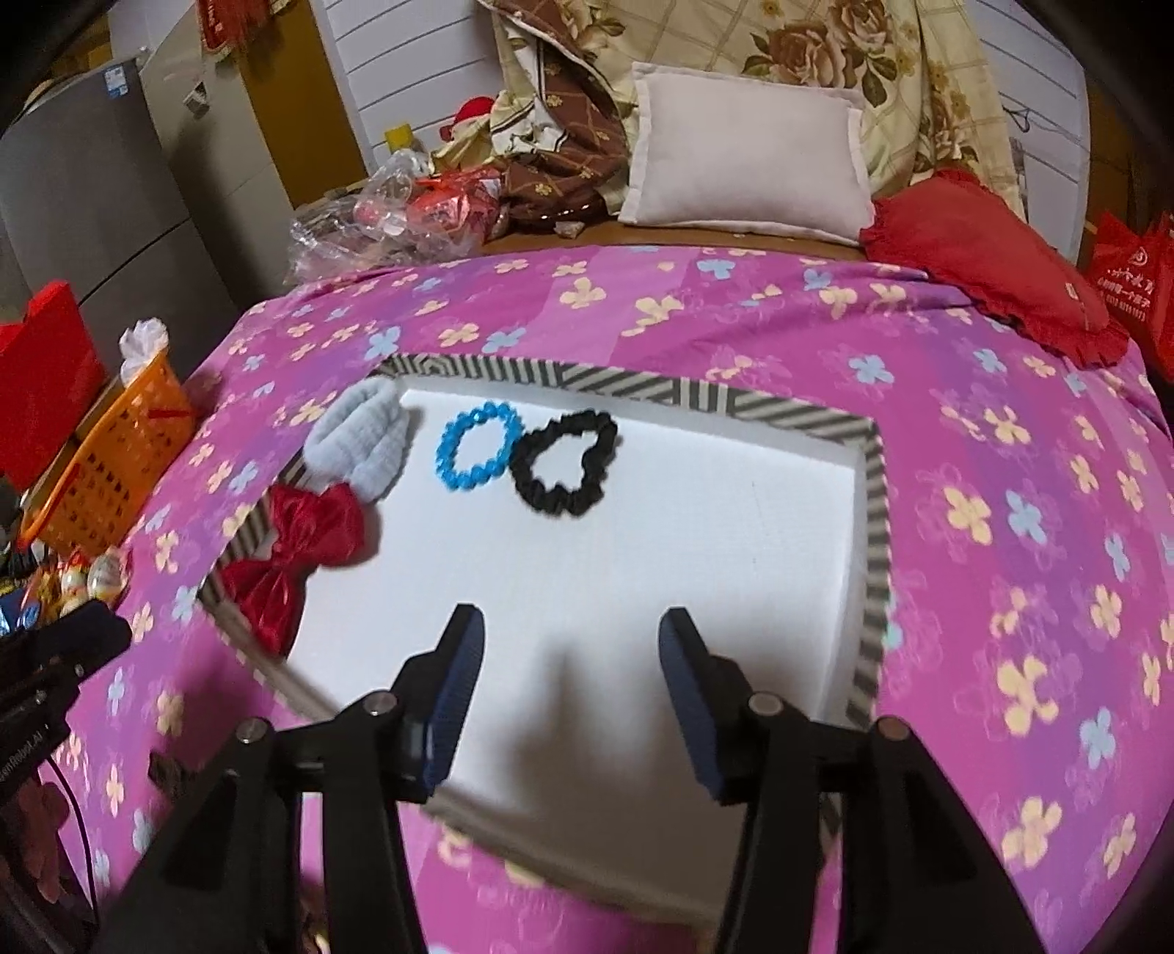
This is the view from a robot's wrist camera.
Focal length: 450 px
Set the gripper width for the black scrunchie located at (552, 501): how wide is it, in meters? 0.055 m
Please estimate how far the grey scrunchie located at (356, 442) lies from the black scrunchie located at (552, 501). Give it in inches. 4.9 in
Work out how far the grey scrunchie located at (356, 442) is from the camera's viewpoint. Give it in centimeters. 24.5 cm
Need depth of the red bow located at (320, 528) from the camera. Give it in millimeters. 230 mm
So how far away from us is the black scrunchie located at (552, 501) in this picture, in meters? 0.230 m
